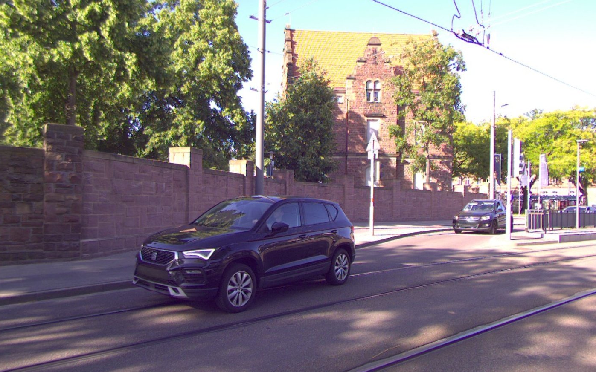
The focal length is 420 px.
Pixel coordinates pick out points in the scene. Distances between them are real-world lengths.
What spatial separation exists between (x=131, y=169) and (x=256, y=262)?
5.71m

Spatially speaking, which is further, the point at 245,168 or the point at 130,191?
the point at 245,168

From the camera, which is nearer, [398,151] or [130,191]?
[130,191]

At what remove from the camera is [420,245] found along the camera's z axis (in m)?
13.7

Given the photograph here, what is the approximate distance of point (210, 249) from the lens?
5740 mm

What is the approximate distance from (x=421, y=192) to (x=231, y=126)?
618 inches

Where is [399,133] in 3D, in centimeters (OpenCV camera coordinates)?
(947, -480, 4075)

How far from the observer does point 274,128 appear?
26002 mm

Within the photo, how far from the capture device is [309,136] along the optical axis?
2640 centimetres

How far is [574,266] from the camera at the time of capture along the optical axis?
10.4 meters

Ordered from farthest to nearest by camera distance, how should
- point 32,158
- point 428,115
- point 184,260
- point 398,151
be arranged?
point 398,151
point 428,115
point 32,158
point 184,260

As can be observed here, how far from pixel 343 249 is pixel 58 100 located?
16812mm

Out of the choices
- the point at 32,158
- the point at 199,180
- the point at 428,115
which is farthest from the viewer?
the point at 428,115

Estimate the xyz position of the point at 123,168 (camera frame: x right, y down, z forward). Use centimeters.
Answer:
(-426, -40, 994)

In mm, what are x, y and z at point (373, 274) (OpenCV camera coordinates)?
(1523, 1732, 8675)

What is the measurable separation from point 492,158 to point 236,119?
27023mm

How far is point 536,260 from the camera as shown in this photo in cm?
1172

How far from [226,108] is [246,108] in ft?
11.1

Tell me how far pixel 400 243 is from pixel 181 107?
22.8 metres

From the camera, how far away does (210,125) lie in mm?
33149

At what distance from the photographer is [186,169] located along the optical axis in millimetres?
12601

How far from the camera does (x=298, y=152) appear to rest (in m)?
28.2
